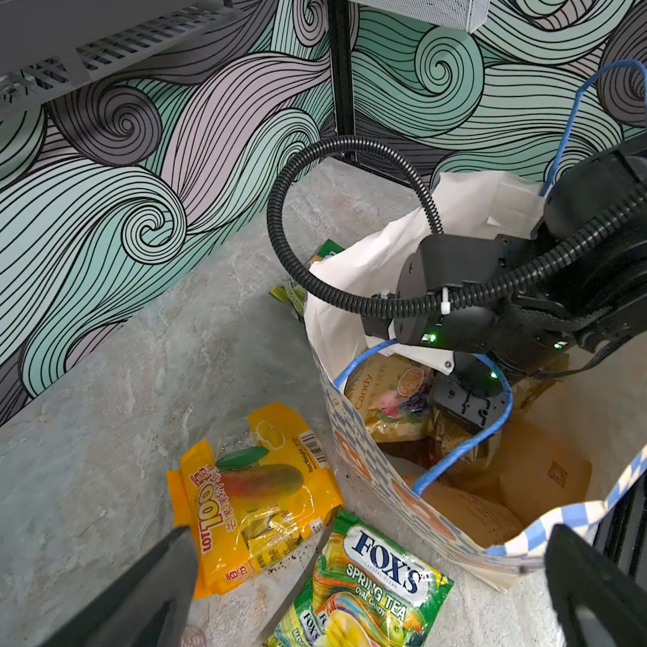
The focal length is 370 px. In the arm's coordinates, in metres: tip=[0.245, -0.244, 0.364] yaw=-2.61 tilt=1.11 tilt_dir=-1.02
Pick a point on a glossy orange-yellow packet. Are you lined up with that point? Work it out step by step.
Glossy orange-yellow packet: at (252, 491)
Spot straight below the gripper: (379, 601)
Offset right in the picture ~ -0.130 m
Offset up in the picture ~ 0.087 m
Picture right, in the arm's axes = (cos(yaw), sin(yaw)) = (cos(-2.61), sin(-2.61)) = (-0.862, -0.507)
Picture up, in the arm's axes = (-sin(yaw), cos(yaw)) = (0.507, -0.862)
Move = offset right * picture right + offset up * picture up = -0.130 * (-0.862, -0.507) + 0.087 * (0.507, -0.862) = (0.156, -0.009) m
New position = tip + move = (0.245, -0.244) + (0.156, -0.009) = (0.401, -0.253) m
Length of the move = sqrt(0.156**2 + (-0.009)**2) = 0.156 m
Lined up (within 0.02 m)? 0.156 >= 0.02, so no
